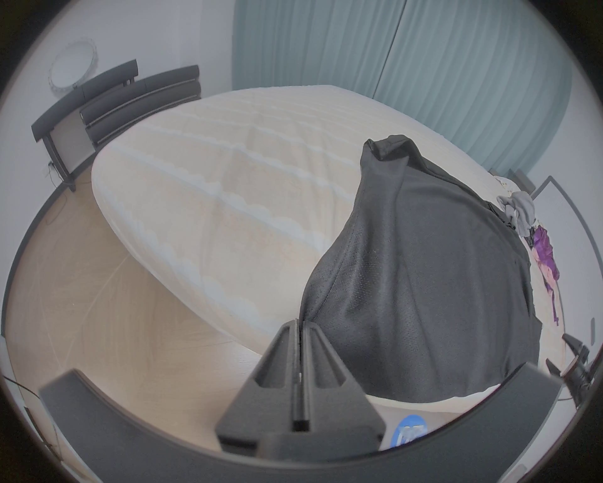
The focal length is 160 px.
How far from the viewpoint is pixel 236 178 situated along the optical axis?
16.0 centimetres

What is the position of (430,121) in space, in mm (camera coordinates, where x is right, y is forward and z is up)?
(1103, 956, 1024)

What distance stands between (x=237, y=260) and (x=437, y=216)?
9.96 inches

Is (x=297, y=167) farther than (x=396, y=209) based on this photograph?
Yes

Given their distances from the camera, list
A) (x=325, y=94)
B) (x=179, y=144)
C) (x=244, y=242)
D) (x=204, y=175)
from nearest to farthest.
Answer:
1. (x=244, y=242)
2. (x=204, y=175)
3. (x=179, y=144)
4. (x=325, y=94)

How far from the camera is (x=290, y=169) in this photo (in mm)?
181

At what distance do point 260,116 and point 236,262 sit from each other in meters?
0.306

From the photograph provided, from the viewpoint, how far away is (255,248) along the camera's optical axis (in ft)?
0.406

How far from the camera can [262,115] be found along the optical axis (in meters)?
0.274

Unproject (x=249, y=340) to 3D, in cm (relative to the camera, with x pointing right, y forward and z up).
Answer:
(-3.8, 10.7, -7.3)

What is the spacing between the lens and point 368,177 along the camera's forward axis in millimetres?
188

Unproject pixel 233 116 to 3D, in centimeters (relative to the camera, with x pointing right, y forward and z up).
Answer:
(-13.4, 25.9, 24.6)

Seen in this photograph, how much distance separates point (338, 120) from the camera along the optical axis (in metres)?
0.324

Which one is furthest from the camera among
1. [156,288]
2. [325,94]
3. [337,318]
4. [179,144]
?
[325,94]

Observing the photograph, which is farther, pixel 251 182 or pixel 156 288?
pixel 156 288

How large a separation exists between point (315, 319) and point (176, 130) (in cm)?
35.8

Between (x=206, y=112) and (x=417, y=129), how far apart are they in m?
0.841

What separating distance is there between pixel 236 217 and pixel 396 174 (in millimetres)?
218

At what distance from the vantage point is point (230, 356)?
1.292ft

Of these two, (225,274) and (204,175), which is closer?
(225,274)

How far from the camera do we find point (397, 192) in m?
0.180

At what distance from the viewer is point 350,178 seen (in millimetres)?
192

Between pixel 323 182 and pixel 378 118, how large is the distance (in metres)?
0.503
